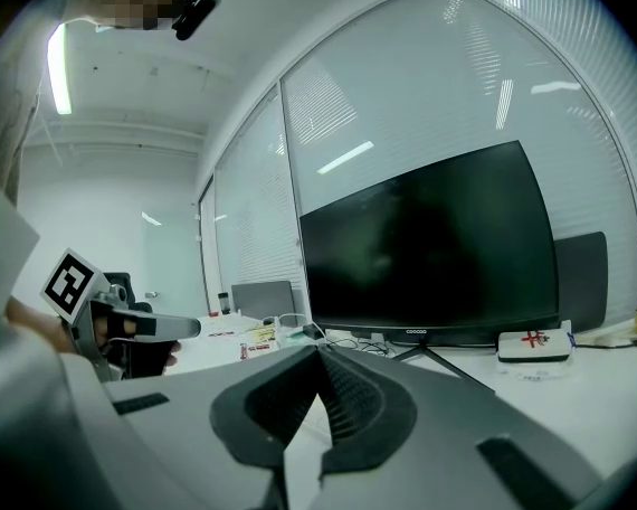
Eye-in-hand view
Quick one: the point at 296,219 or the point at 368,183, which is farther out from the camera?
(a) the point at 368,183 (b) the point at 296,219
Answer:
(b)
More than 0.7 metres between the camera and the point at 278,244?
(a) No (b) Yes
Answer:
(b)
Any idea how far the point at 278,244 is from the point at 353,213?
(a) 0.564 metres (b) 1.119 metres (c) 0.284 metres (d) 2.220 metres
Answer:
(a)
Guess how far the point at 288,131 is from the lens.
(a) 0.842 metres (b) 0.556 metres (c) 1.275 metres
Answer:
(a)
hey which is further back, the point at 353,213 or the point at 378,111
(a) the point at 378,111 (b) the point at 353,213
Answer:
(a)
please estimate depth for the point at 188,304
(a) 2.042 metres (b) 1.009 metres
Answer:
(a)
